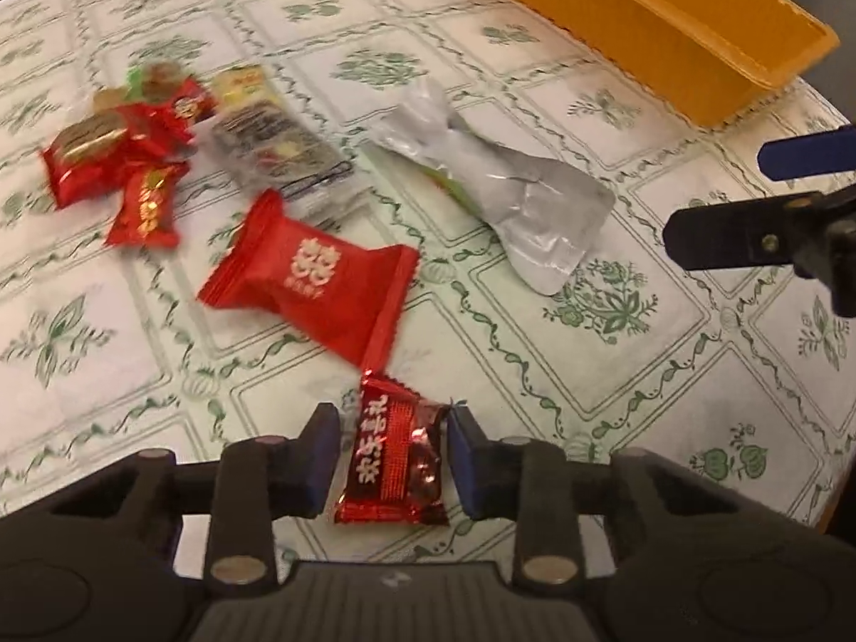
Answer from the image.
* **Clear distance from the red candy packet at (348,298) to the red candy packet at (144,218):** 3.5cm
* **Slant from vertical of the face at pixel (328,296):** 49 deg
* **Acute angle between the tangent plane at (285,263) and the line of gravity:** 72 deg
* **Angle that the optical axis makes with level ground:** 60 deg
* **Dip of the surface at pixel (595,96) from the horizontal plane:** 0 deg
